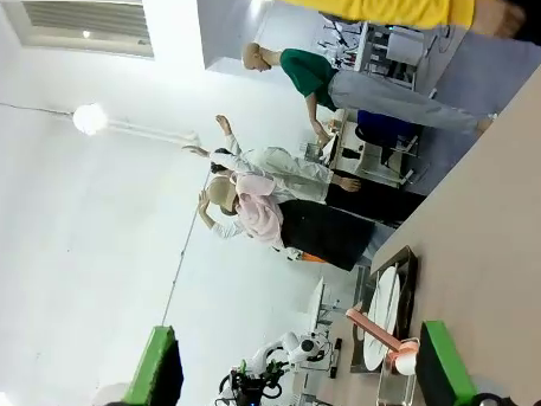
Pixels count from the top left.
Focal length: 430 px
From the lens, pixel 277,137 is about 454.2 centimeters away.
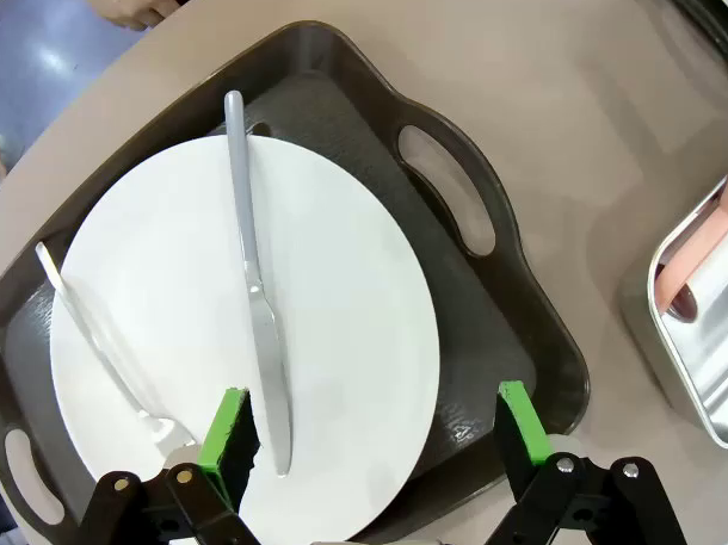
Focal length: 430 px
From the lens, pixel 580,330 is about 22.5 centimeters away.
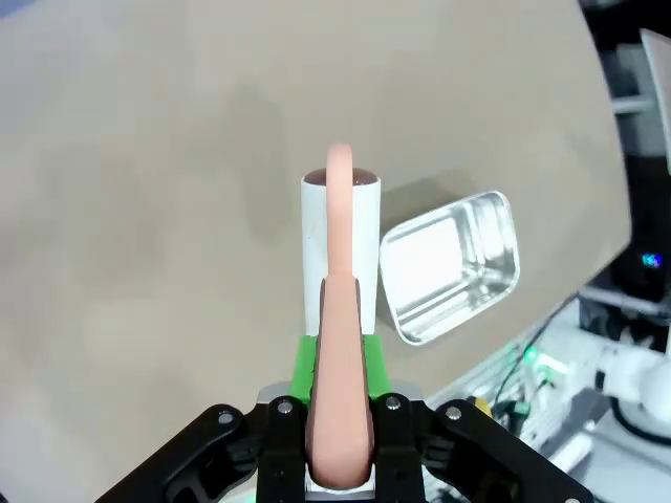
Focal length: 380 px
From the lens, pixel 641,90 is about 159.6 centimeters away.
